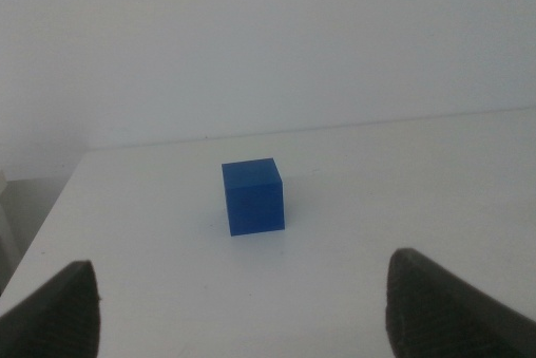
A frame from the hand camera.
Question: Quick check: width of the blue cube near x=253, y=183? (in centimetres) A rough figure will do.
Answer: 5 cm.

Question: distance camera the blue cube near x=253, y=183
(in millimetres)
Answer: 414 mm.

